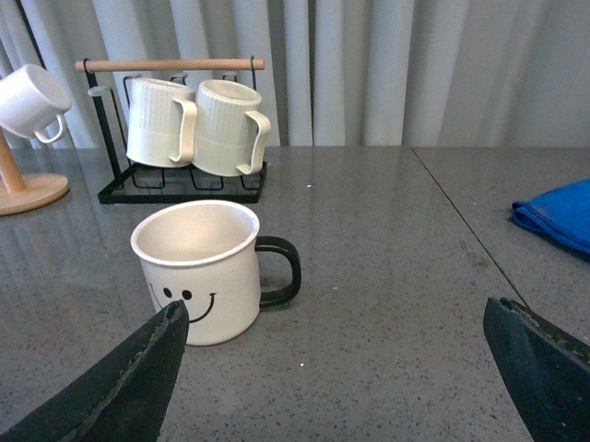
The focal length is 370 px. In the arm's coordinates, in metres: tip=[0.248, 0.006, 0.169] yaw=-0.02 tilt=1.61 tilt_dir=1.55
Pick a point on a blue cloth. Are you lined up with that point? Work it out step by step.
Blue cloth: pixel (558, 215)
Where the gripper would land, going straight down: below the picture
Error right in the picture ≈ 0.278 m
Error up in the picture ≈ 0.283 m
Picture right, in the arm's axes = (cos(yaw), sin(yaw)) = (cos(-0.02), sin(-0.02)) = (1.000, -0.020)
Picture up, in the arm's axes = (-sin(yaw), cos(yaw)) = (0.020, 1.000)
Move = error right × picture right + error up × picture up = 0.278 × (1.000, -0.020) + 0.283 × (0.020, 1.000) = (0.284, 0.277) m
New position = tip + move = (0.248, 0.006) + (0.284, 0.277) = (0.532, 0.283) m
Distance to move = √(0.284² + 0.277²) = 0.397 m
Lined up (within 0.02 m)? 0.397 ≥ 0.02, so no
